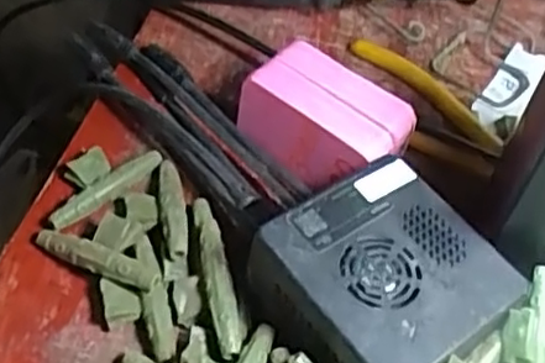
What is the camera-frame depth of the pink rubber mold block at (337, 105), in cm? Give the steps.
Opposite edges: (255, 70), (396, 155)
Actual size across the line of sight ≈ 7.5 cm
Size in pixels = √((396 - 255)² + (155 - 70)²) = 165 px
Focal length ≈ 760 px
Depth = focal length × actual size / size in pixels = 760 × 7.5 / 165 = 34.5 cm
